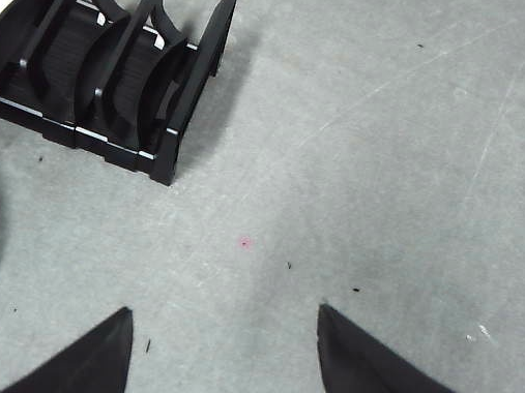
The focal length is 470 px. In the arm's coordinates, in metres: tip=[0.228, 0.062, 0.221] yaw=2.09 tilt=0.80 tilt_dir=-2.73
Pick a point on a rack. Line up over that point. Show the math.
Rack: at (104, 78)
Going straight down, the gripper lands at: (187, 380)
Offset right in the picture: about -0.062 m
Offset up in the picture: about 0.163 m
Picture right, in the arm's axes = (cos(yaw), sin(yaw)) = (cos(2.09), sin(2.09)) = (-0.496, 0.868)
Picture up, in the arm's axes = (-sin(yaw), cos(yaw)) = (-0.868, -0.496)
Move = offset right * picture right + offset up * picture up = -0.062 * (-0.496, 0.868) + 0.163 * (-0.868, -0.496) = (-0.111, -0.135) m
Goal = tip + move = (0.228, 0.062) + (-0.111, -0.135) = (0.117, -0.073) m
Length of the move = sqrt((-0.111)^2 + (-0.135)^2) = 0.175 m
Already lined up (within 0.02 m)? 0.175 >= 0.02, so no
